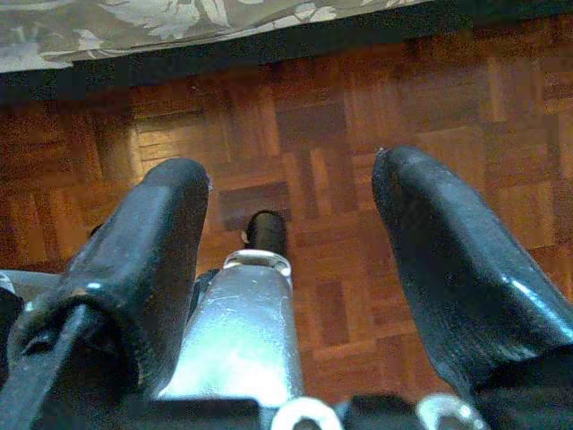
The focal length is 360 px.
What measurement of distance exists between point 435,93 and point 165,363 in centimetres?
71.8

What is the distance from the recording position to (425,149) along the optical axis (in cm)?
67.8

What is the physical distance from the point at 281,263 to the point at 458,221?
370 millimetres

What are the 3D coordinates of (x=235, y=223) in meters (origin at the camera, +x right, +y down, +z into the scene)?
(-0.090, 0.022, 0.679)

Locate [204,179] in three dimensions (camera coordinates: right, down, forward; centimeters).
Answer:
(-2.1, -0.9, 9.8)

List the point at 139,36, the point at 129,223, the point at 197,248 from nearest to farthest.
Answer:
the point at 129,223 < the point at 197,248 < the point at 139,36

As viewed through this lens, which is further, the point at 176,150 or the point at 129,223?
the point at 176,150

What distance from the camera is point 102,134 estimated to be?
2.137 feet

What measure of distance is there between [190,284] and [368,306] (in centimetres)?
66.6

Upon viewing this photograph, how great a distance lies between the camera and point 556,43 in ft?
2.181

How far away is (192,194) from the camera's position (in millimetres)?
83

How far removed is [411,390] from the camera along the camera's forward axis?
28.26 inches

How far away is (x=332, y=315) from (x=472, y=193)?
2.198ft

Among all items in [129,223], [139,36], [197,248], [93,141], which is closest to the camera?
[129,223]

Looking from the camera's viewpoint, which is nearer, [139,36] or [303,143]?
[139,36]

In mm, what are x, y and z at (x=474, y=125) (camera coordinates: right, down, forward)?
(365, -165, 677)

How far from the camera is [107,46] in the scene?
43.6cm

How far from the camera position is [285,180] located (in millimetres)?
672

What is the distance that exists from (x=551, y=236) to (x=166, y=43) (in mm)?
776

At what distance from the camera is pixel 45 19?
0.372 metres

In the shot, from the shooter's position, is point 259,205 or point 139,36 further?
point 259,205

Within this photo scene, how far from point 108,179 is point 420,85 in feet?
1.983

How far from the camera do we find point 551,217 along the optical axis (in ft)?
2.304
